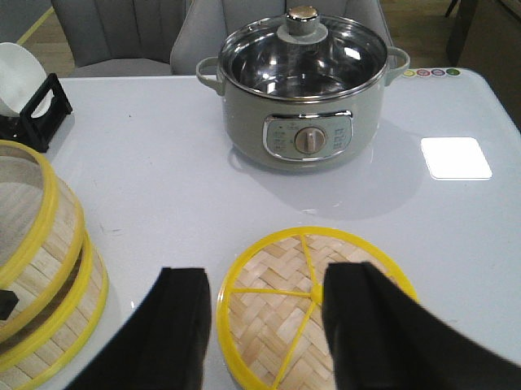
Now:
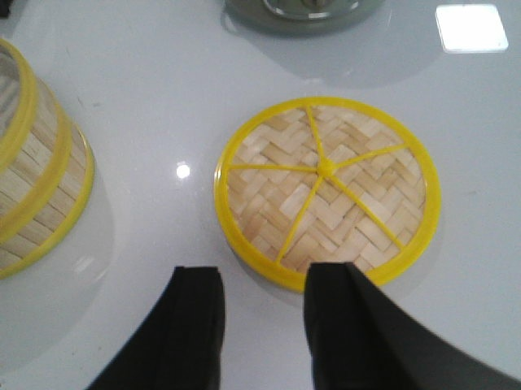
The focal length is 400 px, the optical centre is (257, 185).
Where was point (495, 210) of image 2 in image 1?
[477, 338]
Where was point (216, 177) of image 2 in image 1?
[219, 300]
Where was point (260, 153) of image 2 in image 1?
[260, 278]
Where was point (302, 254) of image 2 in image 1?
[298, 380]
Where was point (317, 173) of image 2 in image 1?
[310, 298]
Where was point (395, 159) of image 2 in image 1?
hidden
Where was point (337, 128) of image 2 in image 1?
[328, 256]
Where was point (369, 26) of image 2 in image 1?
[355, 166]
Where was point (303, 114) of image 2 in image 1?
[298, 242]
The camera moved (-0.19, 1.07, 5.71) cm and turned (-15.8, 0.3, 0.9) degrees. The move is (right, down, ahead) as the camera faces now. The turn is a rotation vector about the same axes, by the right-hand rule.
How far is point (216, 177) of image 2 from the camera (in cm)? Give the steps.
Same point in image 1: (219, 300)
Lens distortion: small
Without the rotation = (219, 300) rotated by (15.8, -0.3, -0.9) degrees = (219, 187)
Parallax in y = 187 - 177 = 10 px
Pixels from centre = 187 - 185 = 2 px
Depth = (focal length * move down - pixels from centre * move ahead) / parallax = (400 * 1.07 - 2 * 5.71) / 10 = (428 - 11.42) / 10 = 416.58 / 10 = 41.7 cm
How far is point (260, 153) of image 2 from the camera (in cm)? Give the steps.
Same point in image 1: (260, 278)
Lens distortion: small
Without the rotation = (260, 278) rotated by (15.8, -0.3, -0.9) degrees = (258, 166)
Parallax in y = 166 - 153 = 13 px
Pixels from centre = 166 - 185 = -19 px
Depth = (focal length * move down - pixels from centre * move ahead) / parallax = (400 * 1.07 - (-19) * 5.71) / 13 = (428 - (-108.49)) / 13 = 536.49 / 13 = 41.3 cm
